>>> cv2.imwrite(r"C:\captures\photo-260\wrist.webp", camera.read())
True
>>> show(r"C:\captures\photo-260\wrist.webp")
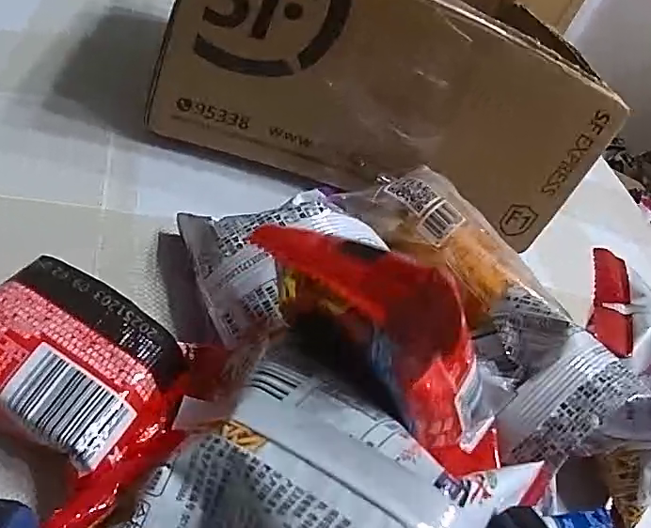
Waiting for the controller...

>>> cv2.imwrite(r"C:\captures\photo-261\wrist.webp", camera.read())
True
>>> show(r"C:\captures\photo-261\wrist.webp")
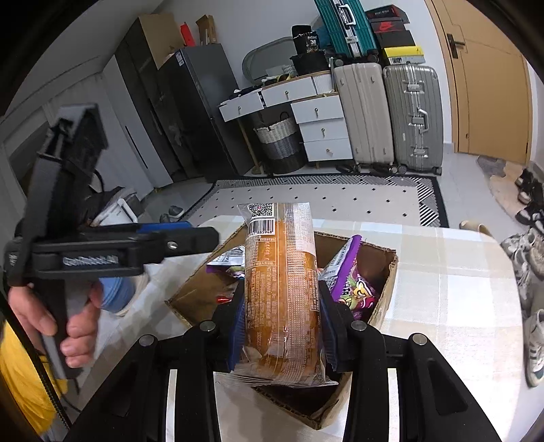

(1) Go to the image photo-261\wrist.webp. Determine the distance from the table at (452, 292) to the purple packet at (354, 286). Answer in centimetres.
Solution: 19.5
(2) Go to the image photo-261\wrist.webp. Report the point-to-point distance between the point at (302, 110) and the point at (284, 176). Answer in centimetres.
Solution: 65.4
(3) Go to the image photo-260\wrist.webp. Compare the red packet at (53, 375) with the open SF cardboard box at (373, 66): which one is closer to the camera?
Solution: red packet
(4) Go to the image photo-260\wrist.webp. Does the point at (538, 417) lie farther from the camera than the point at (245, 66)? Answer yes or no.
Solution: no
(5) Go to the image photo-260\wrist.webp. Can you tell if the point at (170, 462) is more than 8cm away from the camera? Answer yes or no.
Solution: yes
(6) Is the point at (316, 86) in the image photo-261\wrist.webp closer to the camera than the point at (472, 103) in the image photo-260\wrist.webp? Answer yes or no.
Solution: no
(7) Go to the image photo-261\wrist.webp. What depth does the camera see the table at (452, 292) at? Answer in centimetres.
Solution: 21.8
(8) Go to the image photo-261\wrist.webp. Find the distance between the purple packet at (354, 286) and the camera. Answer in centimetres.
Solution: 17.2
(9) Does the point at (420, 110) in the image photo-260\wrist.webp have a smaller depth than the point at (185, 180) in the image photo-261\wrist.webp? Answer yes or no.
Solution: yes
